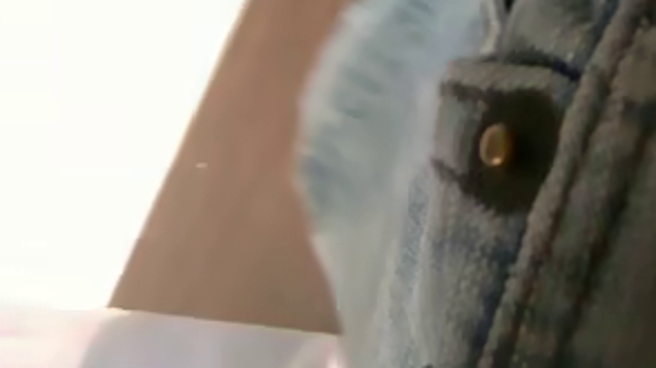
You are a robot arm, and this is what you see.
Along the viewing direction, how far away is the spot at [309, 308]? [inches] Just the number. 13.1
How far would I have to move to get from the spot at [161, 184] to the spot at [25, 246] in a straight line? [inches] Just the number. 3.9
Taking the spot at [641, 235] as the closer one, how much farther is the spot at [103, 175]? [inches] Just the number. 18.0
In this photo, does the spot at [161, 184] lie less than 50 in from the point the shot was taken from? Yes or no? yes
